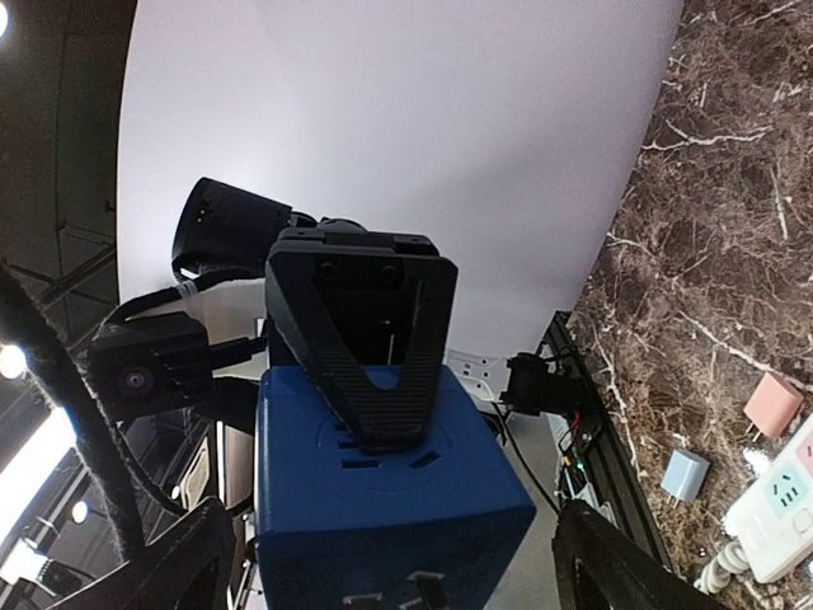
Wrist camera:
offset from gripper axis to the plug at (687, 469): right: 0.285 metres, down: 0.203 metres
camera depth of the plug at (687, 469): 0.339 metres
